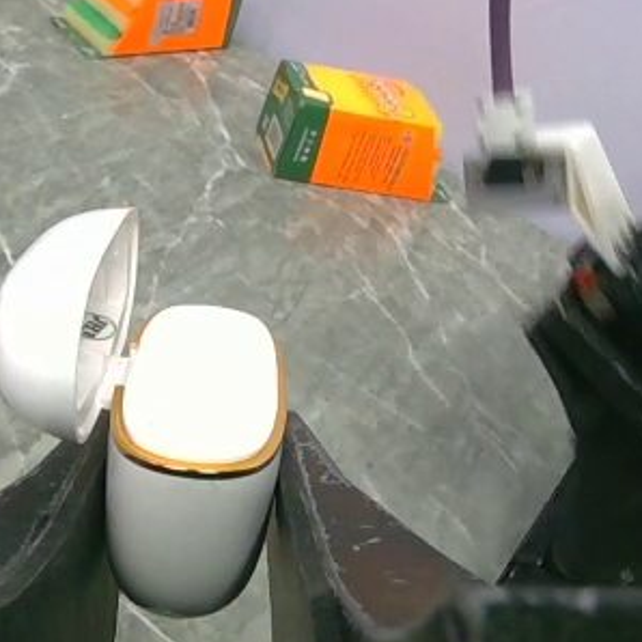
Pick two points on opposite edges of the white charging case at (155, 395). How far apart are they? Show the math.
Real size ≈ 5.3 cm
Endpoints: (52, 228), (256, 559)
Size in pixels = √((256 − 52)² + (559 − 228)²) = 389 px
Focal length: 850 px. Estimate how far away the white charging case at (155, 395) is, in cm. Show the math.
Depth = focal length × real size ÷ size in pixels = 850 × 5.3 ÷ 389 = 11.6 cm
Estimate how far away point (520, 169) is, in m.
0.32
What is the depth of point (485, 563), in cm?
43.3
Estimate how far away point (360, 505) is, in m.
0.10
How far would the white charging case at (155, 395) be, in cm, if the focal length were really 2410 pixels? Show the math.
Depth = focal length × real size ÷ size in pixels = 2410 × 5.3 ÷ 389 = 32.8 cm
